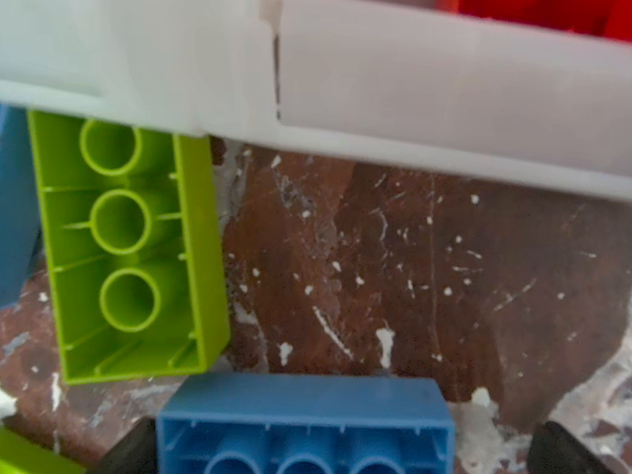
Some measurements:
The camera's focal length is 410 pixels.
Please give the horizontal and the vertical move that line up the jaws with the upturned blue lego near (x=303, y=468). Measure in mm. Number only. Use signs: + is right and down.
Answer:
[-8, +6]
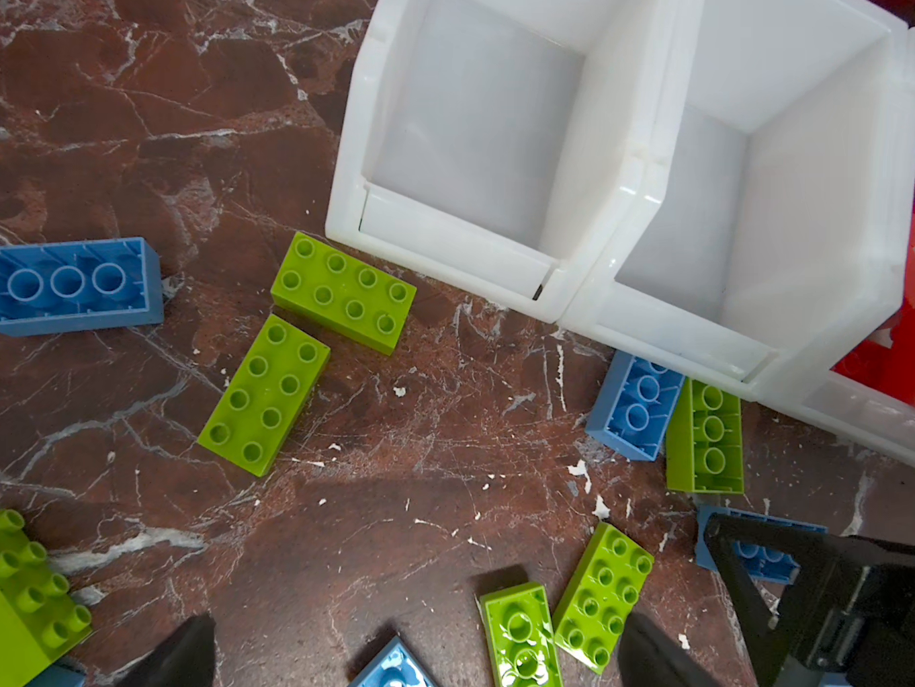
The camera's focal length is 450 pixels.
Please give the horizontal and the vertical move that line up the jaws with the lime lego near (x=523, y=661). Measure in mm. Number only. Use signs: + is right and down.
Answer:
[+56, +129]
